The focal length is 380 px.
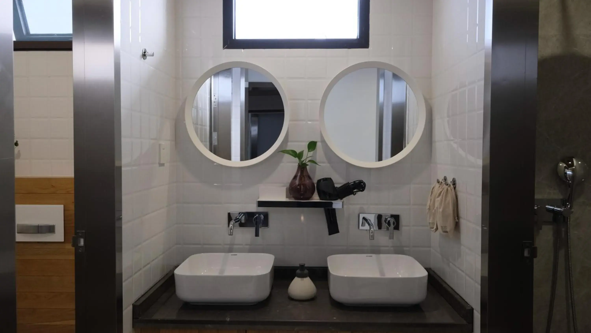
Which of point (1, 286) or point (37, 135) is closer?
point (1, 286)

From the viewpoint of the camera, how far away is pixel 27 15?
1957 mm

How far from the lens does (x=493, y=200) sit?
48.4 inches

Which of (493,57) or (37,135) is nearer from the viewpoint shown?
(493,57)

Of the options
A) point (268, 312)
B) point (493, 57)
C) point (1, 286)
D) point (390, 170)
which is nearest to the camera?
point (1, 286)

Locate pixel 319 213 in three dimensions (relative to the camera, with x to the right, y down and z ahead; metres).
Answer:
(0.11, 0.22, 1.82)

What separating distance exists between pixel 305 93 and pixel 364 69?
299mm

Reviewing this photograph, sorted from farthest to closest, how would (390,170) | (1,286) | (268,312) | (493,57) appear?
1. (390,170)
2. (268,312)
3. (493,57)
4. (1,286)

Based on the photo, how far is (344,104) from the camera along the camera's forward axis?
1806 mm

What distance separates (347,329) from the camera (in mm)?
1357

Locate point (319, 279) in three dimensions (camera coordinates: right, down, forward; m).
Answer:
(0.11, 0.53, 1.80)

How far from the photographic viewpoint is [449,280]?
1551mm

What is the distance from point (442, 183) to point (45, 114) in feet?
6.14

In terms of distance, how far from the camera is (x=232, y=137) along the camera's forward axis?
1.83 metres

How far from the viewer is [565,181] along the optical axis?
1.31 metres

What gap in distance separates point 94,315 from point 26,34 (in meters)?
1.58

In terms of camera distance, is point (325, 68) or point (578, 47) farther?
point (325, 68)

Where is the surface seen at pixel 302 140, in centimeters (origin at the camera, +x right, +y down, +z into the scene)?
(3, -12, 183)

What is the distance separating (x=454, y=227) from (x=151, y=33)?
4.66 feet

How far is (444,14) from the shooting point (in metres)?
1.64

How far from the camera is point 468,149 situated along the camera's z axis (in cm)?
138

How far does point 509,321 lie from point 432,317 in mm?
252

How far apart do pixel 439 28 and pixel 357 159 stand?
27.0 inches
